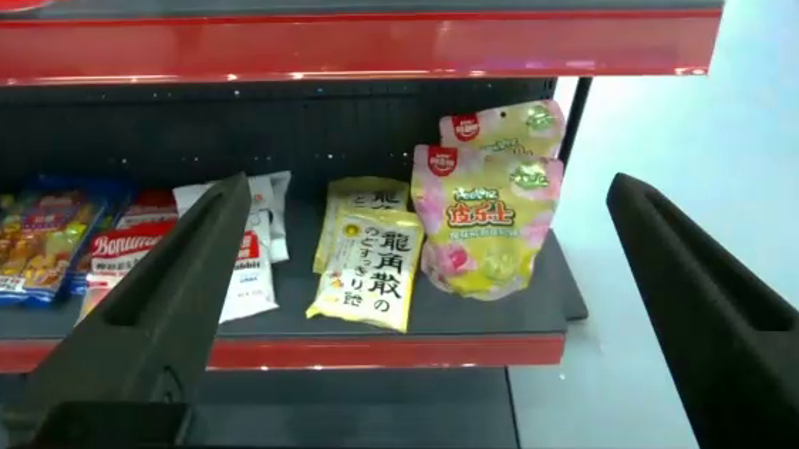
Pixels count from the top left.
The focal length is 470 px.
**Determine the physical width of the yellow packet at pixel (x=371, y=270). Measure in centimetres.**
12

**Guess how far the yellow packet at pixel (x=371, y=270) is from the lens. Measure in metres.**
0.64

